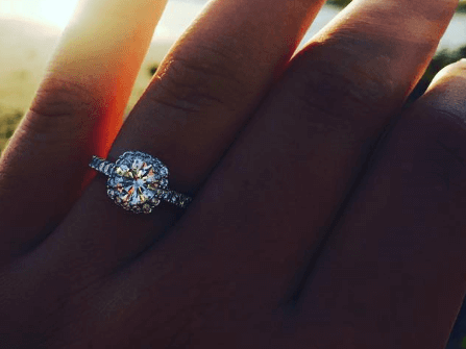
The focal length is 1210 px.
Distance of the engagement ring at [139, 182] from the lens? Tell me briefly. In camera coordinates, the engagement ring at [139, 182] has a depth of 0.192 metres.
